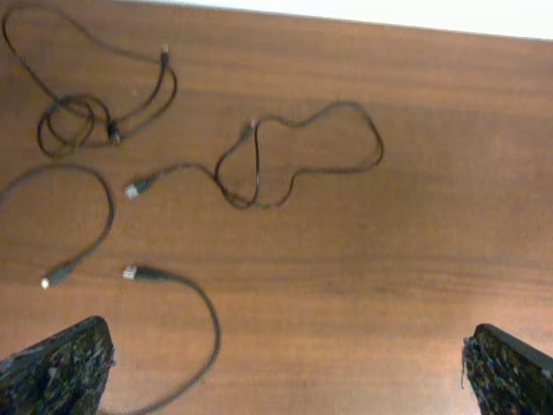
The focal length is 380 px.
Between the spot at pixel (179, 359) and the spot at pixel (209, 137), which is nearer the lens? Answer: The spot at pixel (179, 359)
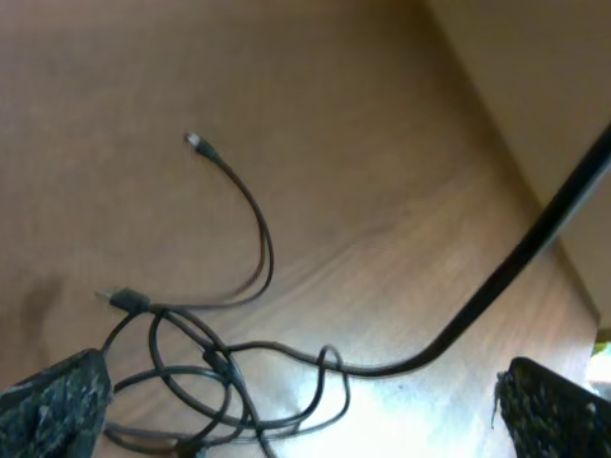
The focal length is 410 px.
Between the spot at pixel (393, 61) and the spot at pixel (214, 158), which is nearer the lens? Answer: The spot at pixel (214, 158)
